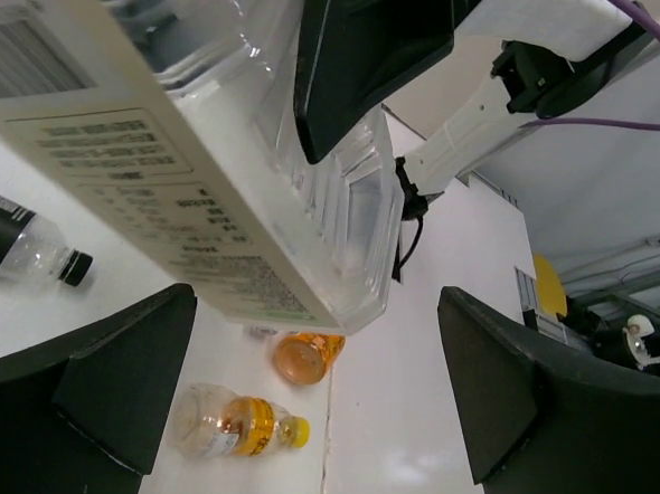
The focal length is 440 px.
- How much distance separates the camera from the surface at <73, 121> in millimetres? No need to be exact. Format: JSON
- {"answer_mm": 83}
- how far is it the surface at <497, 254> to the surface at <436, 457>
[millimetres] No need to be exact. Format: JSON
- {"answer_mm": 524}
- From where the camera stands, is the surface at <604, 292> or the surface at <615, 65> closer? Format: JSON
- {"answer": "surface at <615, 65>"}
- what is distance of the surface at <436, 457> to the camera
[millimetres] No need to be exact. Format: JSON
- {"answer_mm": 628}
